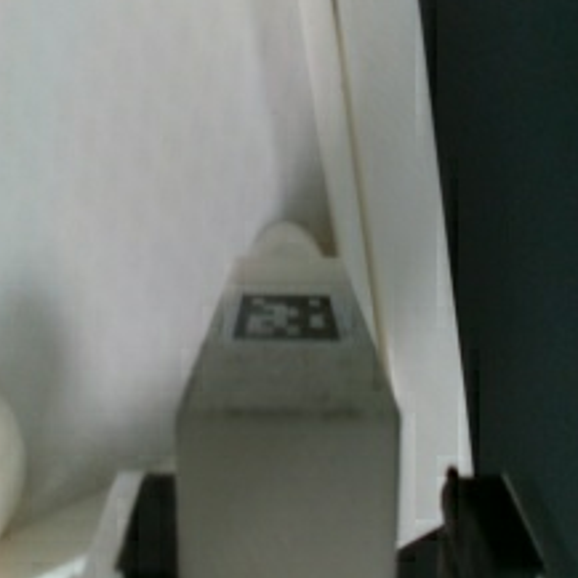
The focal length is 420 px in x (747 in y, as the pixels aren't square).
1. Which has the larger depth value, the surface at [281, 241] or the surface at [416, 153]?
The surface at [281, 241].
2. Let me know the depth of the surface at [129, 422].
About 149 mm.
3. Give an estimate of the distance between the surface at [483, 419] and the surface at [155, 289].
About 120 mm.
